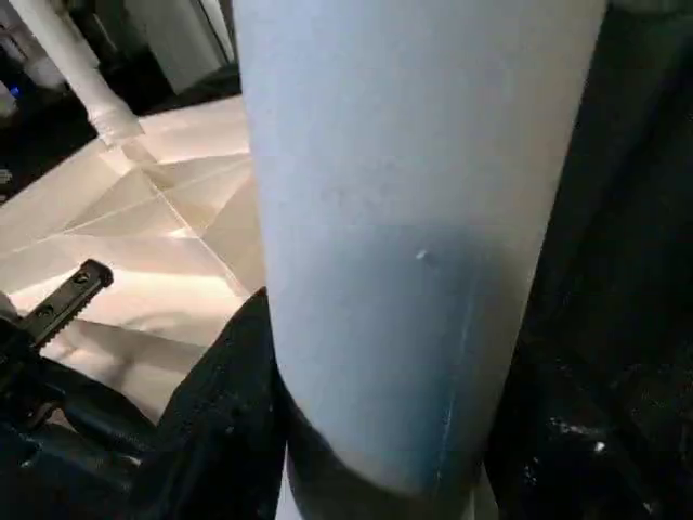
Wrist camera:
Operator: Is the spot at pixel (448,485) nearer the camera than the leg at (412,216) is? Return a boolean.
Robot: False
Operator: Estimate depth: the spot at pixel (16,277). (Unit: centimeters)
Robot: 45.9cm
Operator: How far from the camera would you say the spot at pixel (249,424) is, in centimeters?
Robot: 6.5cm
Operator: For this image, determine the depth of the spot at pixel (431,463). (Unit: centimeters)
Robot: 6.8cm
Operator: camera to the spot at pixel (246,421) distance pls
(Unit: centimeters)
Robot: 6.5cm
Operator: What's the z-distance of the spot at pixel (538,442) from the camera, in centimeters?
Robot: 6.6cm
